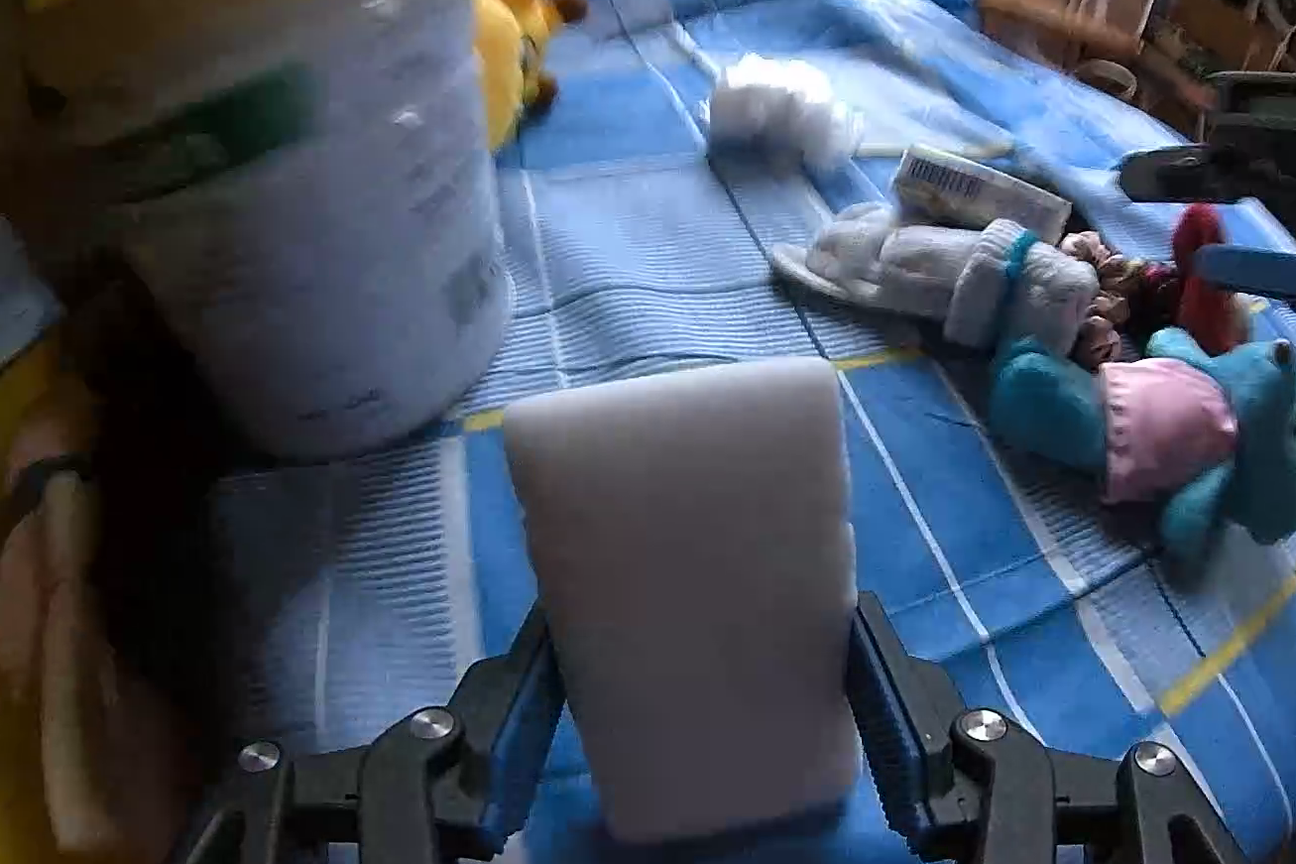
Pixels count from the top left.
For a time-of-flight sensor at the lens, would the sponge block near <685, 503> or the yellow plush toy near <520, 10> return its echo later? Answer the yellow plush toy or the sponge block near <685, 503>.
the yellow plush toy
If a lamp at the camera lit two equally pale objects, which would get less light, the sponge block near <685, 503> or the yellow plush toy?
the yellow plush toy
